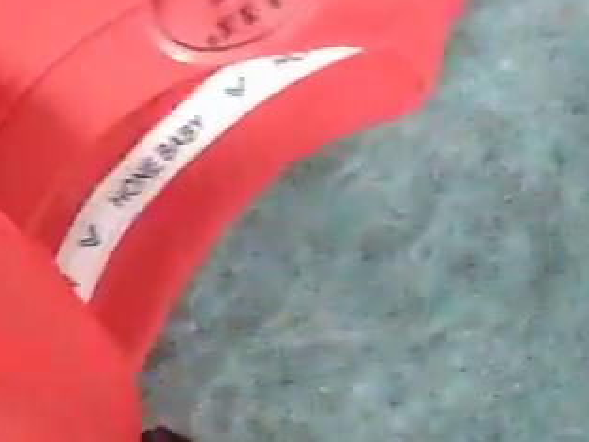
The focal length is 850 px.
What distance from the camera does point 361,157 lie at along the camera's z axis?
192mm

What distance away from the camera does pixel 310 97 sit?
0.595 ft

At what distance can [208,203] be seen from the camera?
0.596 ft

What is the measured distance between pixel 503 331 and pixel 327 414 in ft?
0.15

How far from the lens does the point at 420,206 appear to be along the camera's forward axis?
197 mm

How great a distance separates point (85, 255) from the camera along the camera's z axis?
179 mm

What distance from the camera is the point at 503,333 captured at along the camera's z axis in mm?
209

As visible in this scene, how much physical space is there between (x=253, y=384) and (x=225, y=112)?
0.07 metres

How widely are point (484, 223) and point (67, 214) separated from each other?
0.308 ft

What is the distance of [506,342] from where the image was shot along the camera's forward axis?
0.687ft

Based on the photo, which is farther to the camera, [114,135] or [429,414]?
[429,414]

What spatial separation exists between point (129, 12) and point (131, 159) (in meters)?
0.03

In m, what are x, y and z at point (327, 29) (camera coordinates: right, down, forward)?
(0.006, -0.038, 0.179)

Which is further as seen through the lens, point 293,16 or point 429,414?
point 429,414

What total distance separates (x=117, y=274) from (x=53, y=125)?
34 mm

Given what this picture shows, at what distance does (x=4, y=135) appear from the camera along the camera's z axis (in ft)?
0.57

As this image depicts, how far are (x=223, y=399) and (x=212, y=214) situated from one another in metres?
0.05

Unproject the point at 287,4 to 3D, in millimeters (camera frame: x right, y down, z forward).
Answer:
(-2, -43, 177)

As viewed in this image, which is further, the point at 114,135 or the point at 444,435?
the point at 444,435

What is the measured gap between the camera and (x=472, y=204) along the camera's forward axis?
20.0 centimetres

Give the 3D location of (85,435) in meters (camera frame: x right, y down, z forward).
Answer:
(-0.030, 0.031, 0.119)
